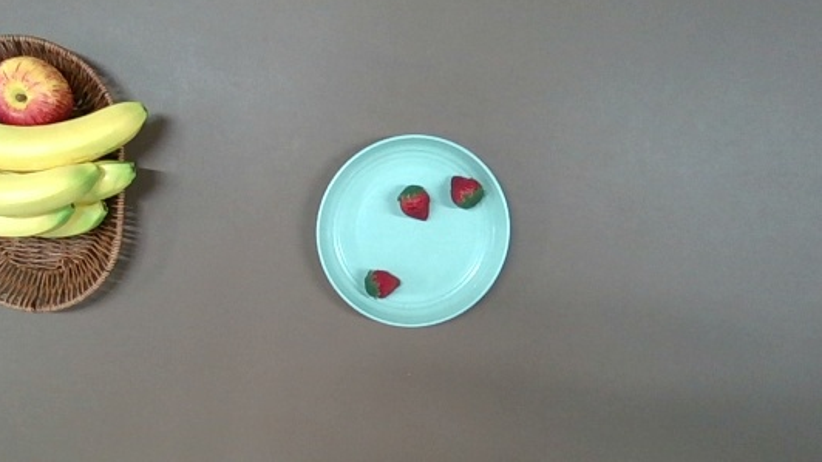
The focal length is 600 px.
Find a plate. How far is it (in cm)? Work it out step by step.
Position in the image: (448, 257)
Edges: (317, 231), (509, 231)
Span in pixels = 509 - 317 = 192 px
Actual span ≈ 19.8 cm
Distance from the camera = focal length * actual span / span in pixels = 600 * 19.8 / 192 = 61.9 cm
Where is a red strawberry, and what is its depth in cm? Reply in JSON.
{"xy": [380, 281], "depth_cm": 63.6}
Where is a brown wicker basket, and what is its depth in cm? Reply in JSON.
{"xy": [30, 274], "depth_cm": 65.8}
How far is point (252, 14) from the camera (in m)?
0.605
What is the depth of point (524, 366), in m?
0.666
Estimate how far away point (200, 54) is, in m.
0.615
